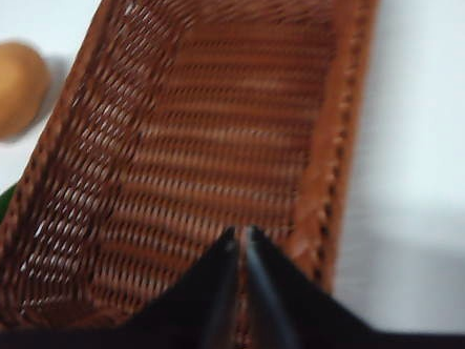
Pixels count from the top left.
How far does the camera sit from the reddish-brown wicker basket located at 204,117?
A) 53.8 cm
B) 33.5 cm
B)
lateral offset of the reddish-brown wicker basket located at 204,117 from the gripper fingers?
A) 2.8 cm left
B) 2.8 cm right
A)
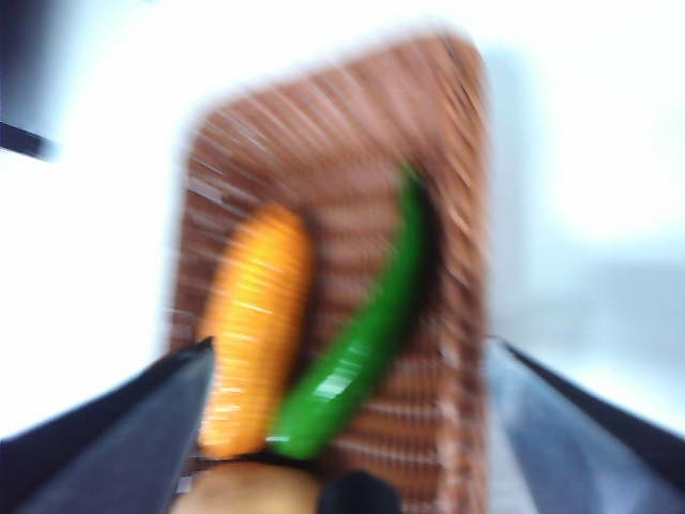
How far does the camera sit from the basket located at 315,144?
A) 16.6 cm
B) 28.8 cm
B)
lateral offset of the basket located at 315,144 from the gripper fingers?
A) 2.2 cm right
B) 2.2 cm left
B)
